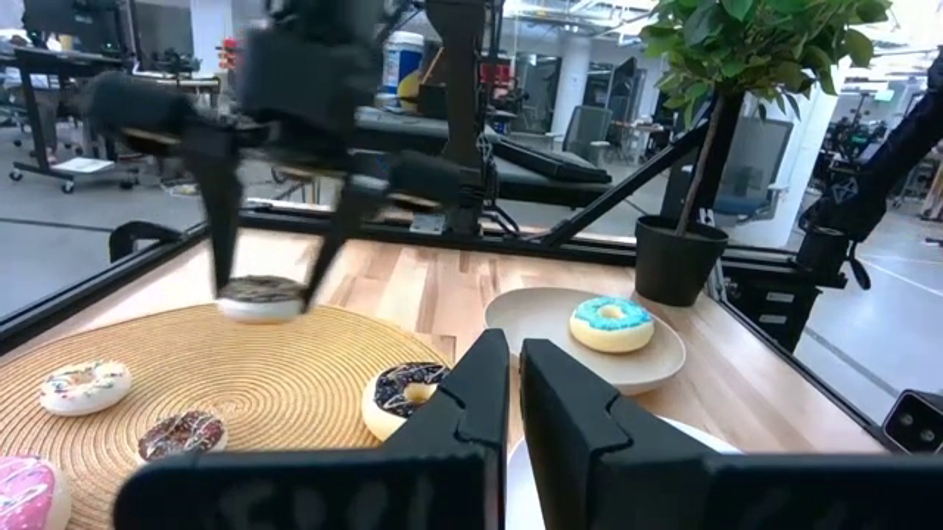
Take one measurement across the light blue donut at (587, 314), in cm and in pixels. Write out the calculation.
Real span ≈ 7.8 cm
Opposite edges: (575, 314), (649, 314)
Span in pixels = 649 - 575 = 74 px
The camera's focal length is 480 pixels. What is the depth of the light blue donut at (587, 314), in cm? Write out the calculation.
Depth = focal length × real span / span in pixels = 480 × 7.8 / 74 = 50.6 cm
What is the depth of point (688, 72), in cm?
60.7
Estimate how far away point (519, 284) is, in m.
0.717
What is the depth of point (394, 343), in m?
0.491
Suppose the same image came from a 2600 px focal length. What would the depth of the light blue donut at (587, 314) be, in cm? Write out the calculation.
Depth = focal length × real span / span in pixels = 2600 × 7.8 / 74 = 274.1 cm
